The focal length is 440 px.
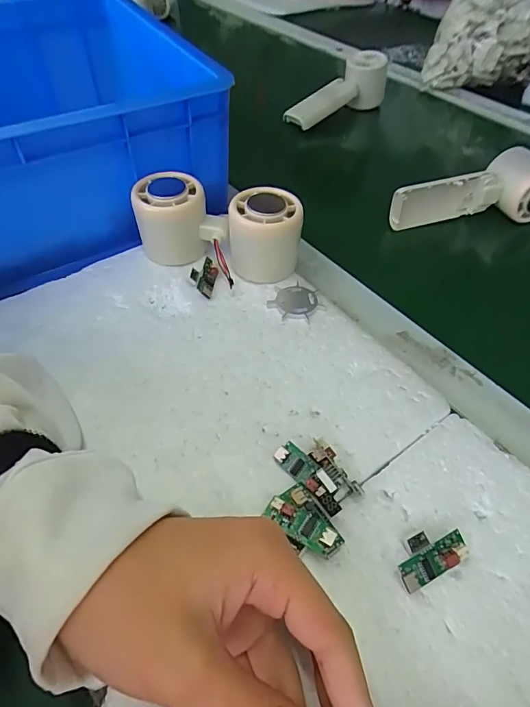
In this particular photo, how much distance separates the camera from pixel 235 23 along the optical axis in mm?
991

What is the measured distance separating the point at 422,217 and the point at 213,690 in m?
0.416

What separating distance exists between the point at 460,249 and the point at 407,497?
1.052 ft

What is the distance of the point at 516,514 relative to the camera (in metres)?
0.240

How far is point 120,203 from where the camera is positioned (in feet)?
1.185

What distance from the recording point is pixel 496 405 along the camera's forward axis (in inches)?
11.76

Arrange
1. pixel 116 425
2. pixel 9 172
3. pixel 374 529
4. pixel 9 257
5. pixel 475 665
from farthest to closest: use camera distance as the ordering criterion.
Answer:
pixel 9 257, pixel 9 172, pixel 116 425, pixel 374 529, pixel 475 665

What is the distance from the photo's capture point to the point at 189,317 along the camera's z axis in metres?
0.330

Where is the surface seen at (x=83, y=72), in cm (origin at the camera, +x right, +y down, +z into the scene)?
(-18.7, -28.9, 45.2)

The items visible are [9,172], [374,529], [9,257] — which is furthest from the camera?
[9,257]

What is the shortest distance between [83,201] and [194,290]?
0.111 m

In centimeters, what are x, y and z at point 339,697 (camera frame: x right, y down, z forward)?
(2.6, 12.1, 15.4)

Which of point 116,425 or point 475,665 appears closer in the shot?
point 475,665

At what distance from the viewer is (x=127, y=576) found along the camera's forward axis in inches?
6.09

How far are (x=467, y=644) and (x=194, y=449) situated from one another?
0.544ft

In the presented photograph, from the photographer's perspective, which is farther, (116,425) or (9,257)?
(9,257)

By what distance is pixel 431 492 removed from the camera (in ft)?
0.811

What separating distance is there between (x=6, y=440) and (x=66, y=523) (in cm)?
6.0

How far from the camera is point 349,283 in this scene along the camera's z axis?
36.9cm

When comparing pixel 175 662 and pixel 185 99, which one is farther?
pixel 185 99

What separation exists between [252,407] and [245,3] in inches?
43.17

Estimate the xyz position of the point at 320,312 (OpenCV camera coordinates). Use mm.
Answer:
(42, -31, 331)

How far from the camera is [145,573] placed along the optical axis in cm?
15.7
